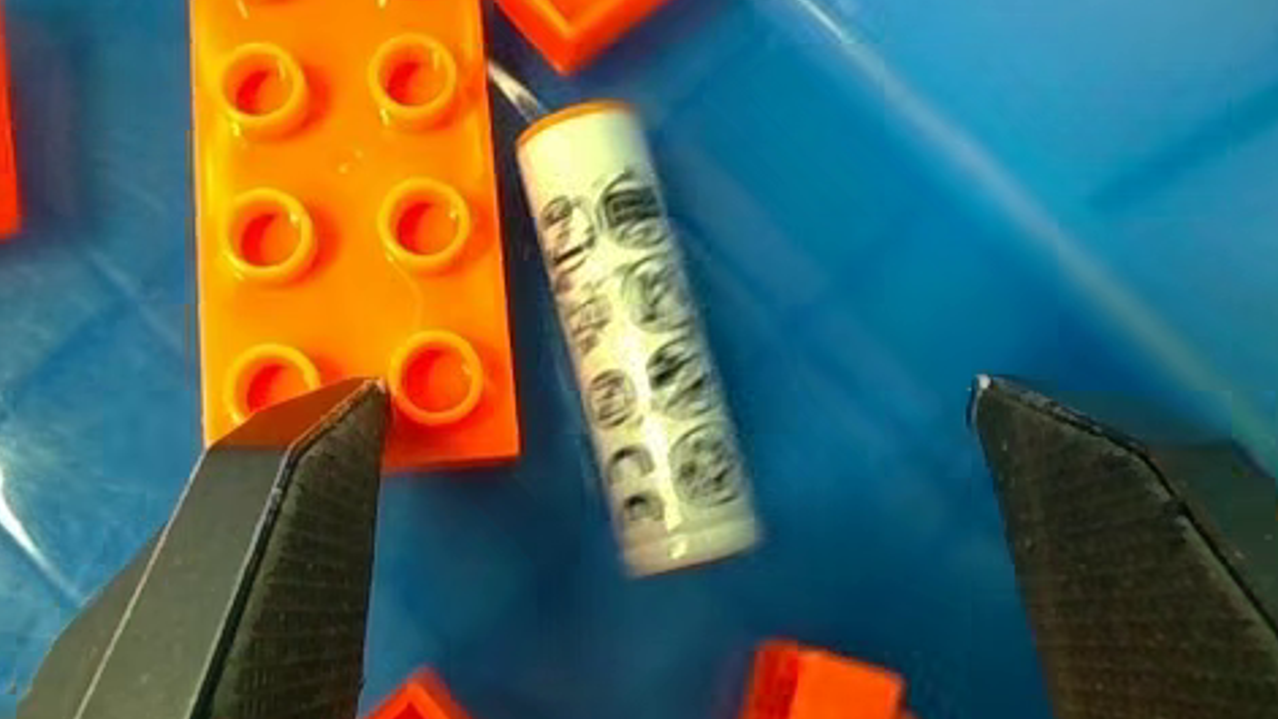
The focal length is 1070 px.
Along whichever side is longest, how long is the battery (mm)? 50 mm
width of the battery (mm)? 14 mm
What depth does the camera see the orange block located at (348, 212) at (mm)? 111 mm
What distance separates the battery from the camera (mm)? 112 mm
